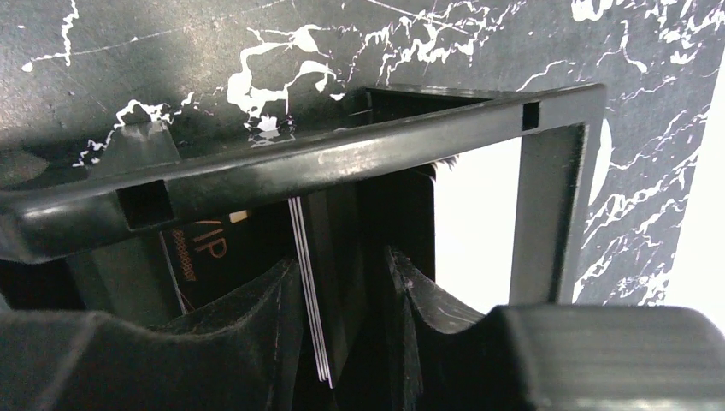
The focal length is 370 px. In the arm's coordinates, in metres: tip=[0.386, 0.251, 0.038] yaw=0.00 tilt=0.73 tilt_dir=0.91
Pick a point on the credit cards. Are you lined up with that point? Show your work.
Credit cards: at (310, 292)
Spot straight below the gripper: (321, 234)
Offset right in the image ≈ -0.018 m
Offset up in the image ≈ -0.009 m
Image right, in the arm's axes = (cos(yaw), sin(yaw)) = (cos(0.00), sin(0.00)) = (1.000, 0.000)
Image up, in the arm's axes = (-sin(yaw), cos(yaw)) = (0.000, 1.000)
Move = offset right × image right + offset up × image up = -0.018 × (1.000, 0.000) + (-0.009) × (0.000, 1.000) = (-0.018, -0.009) m
Goal = tip + move = (0.386, 0.251) + (-0.018, -0.009) = (0.368, 0.242) m
Length of the move = √((-0.018)² + (-0.009)²) = 0.02012 m
Lined up (within 0.02 m)? 0.02012 ≥ 0.02, so no
